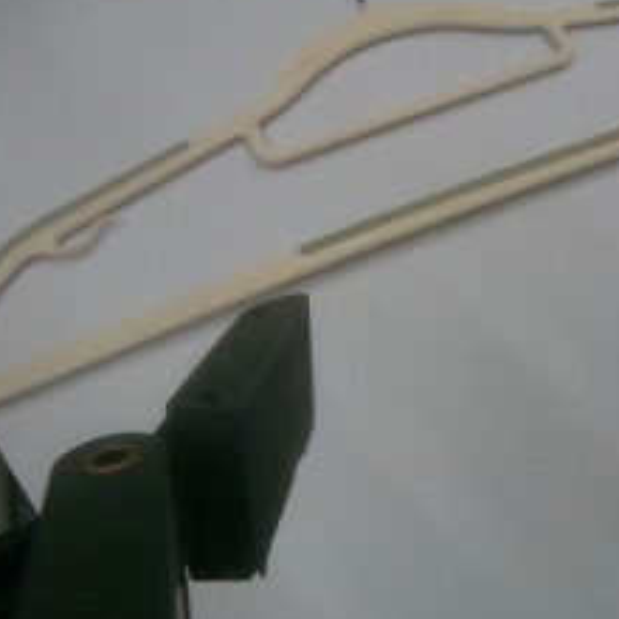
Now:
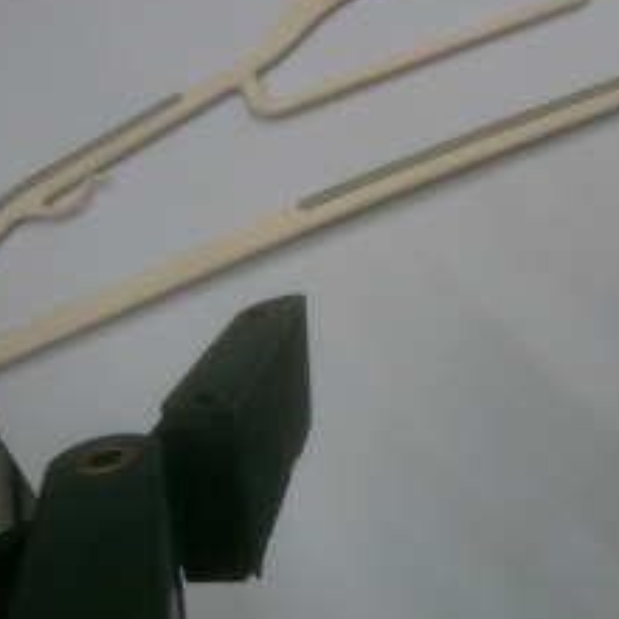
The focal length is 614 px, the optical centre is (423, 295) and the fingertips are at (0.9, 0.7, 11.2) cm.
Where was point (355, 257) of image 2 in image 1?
[352, 299]
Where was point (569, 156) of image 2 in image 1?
[553, 207]
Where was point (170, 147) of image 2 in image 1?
[177, 192]
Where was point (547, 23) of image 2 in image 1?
[532, 83]
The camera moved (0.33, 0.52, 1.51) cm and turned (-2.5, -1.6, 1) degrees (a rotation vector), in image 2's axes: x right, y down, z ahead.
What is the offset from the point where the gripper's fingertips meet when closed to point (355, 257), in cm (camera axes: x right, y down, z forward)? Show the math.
Match in image 1: (352, 299)
Lens distortion: small
Without the rotation = (352, 299) rotated by (2.5, 1.6, -1) degrees = (369, 273)
Shift in y = 273 - 257 = 16 px
Pixels from centre = 273 - 295 = -22 px
Depth = (focal length * move down - pixels from centre * move ahead) / shift = (614 * 0.52 - (-22) * 1.51) / 16 = (319.28 - (-33.22)) / 16 = 352.5 / 16 = 22.0 cm
Right of the camera = (x - centre x) * depth / focal length = (355 - 423) * 22.0 / 614 = -2.4 cm
Down from the camera = (y - centre y) * depth / focal length = (257 - 295) * 22.0 / 614 = -1.4 cm
From the fingertips = (right, down, depth) - fingertips = (-2.4, -1.4, 22.0) - (0.9, 0.7, 11.2) = (-3.3, -2.1, 10.8) cm
If I closed now, would that point be between the fingertips? no
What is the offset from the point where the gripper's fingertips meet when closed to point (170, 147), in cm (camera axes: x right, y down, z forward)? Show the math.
Match in image 1: (177, 192)
Lens distortion: small
Without the rotation = (177, 192) rotated by (2.5, 1.6, -1) degrees = (193, 170)
Shift in x = 193 - 170 = 23 px
Pixels from centre = 193 - 423 = -230 px
Depth = (focal length * move right - pixels from centre * move ahead) / shift = (614 * 0.33 - (-230) * 1.51) / 23 = (202.62 - (-347.3)) / 23 = 549.92 / 23 = 23.9 cm
Right of the camera = (x - centre x) * depth / focal length = (170 - 423) * 23.9 / 614 = -9.8 cm
Down from the camera = (y - centre y) * depth / focal length = (147 - 295) * 23.9 / 614 = -5.8 cm
From the fingertips = (right, down, depth) - fingertips = (-9.8, -5.8, 23.9) - (0.9, 0.7, 11.2) = (-10.7, -6.5, 12.7) cm
If I closed now, would that point be between the fingertips? no
